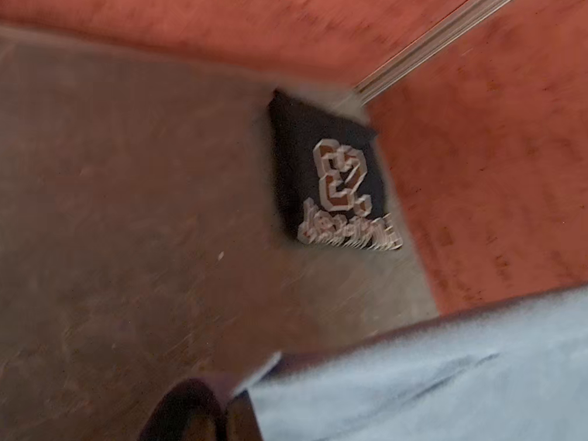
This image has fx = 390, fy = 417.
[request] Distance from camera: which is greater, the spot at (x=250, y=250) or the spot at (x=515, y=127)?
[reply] the spot at (x=515, y=127)
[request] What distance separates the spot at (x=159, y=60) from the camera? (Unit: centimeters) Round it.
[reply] 54 cm
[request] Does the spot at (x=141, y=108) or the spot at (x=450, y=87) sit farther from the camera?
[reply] the spot at (x=450, y=87)
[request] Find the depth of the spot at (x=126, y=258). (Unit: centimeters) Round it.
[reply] 42 cm
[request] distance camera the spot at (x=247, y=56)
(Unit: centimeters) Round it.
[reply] 66 cm
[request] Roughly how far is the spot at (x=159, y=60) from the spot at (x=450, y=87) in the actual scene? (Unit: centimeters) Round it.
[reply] 57 cm
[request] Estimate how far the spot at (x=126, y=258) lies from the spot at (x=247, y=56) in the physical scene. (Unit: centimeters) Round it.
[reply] 40 cm
